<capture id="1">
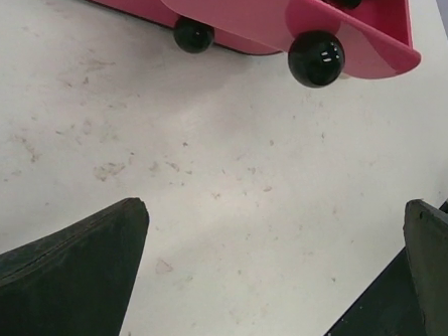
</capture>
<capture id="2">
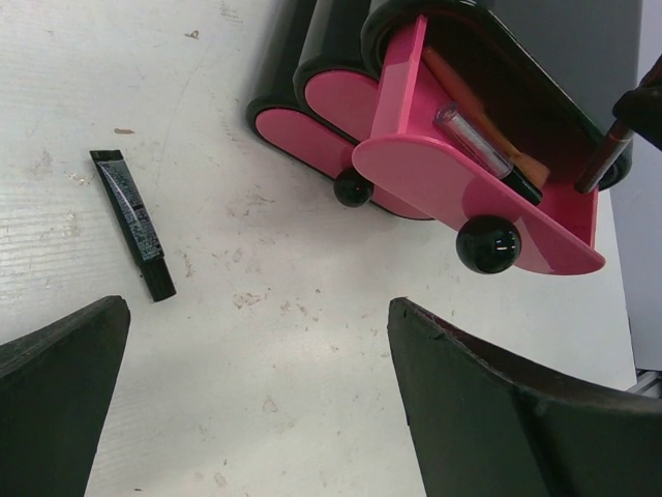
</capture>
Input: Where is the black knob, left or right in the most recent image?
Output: right
